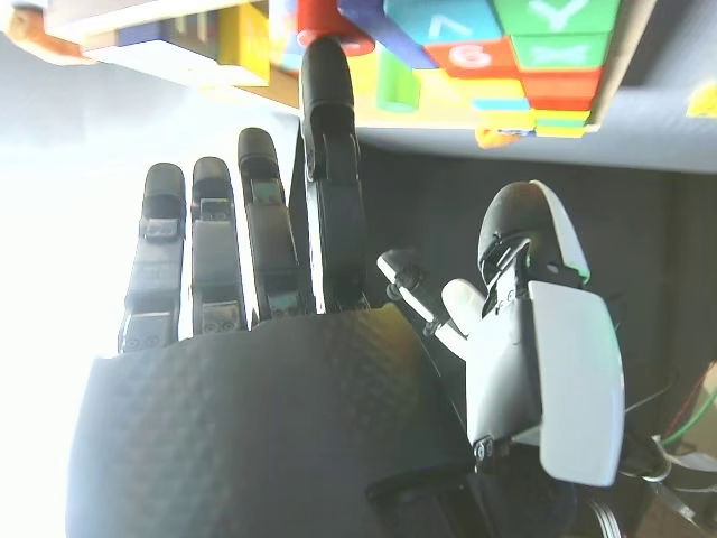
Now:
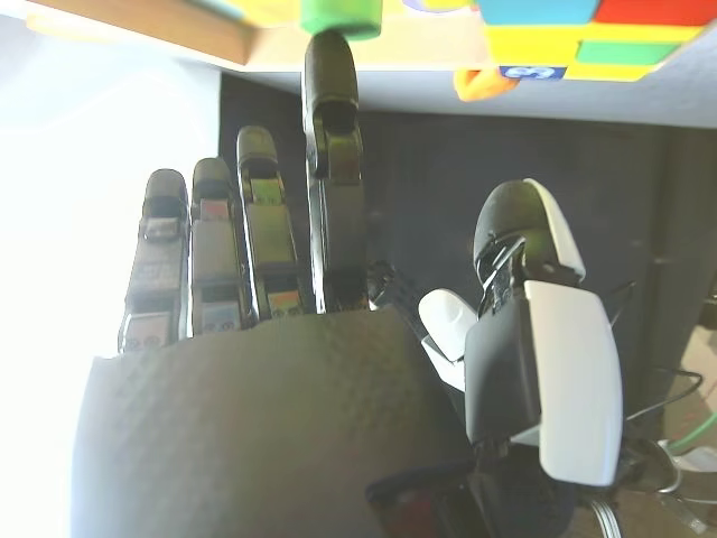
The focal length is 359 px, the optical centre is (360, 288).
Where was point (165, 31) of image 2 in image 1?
[289, 101]
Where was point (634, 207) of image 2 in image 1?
[646, 243]
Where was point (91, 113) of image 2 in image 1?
[205, 148]
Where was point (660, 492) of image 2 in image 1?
[651, 481]
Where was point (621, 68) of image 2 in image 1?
[567, 129]
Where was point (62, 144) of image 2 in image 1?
[183, 169]
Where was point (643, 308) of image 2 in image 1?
[660, 340]
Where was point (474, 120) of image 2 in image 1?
[498, 164]
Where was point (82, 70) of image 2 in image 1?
[204, 117]
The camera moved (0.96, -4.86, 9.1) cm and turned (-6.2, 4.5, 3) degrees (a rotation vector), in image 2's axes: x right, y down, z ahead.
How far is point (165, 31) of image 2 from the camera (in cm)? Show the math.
In image 1: (289, 101)
Lens distortion: too large to triangulate
Depth by eye ≈ 16.7 cm
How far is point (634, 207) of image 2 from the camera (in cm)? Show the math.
In image 1: (646, 243)
Lens distortion: too large to triangulate
Depth by eye ≈ 66.4 cm
